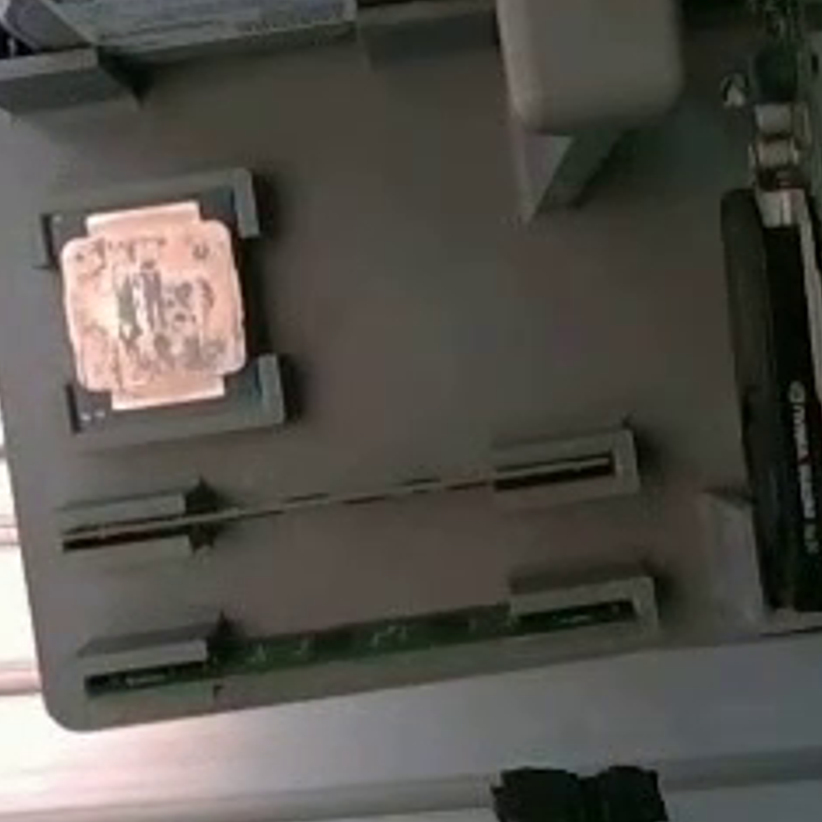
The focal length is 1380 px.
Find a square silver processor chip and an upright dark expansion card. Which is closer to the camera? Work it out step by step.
Square silver processor chip: at (155, 302), depth ≈ 34.1 cm
Upright dark expansion card: at (795, 393), depth ≈ 28.6 cm
Depths: 28.6 < 34.1
Closer to the camera: upright dark expansion card
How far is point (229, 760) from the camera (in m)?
0.360
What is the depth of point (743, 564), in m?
0.334
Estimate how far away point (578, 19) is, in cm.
22.1
